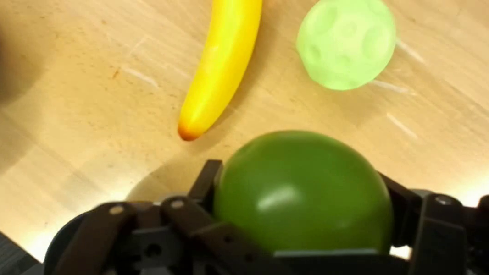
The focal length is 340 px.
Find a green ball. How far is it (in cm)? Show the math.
Location: (345, 41)
Edges: (296, 45), (395, 45)
Span in pixels = 395 - 296 = 99 px
True span: about 7.0 cm
Depth = focal length * true span / span in pixels = 340 * 7.0 / 99 = 24.0 cm
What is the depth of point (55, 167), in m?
0.37
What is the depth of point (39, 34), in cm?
34.9
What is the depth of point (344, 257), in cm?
9.2
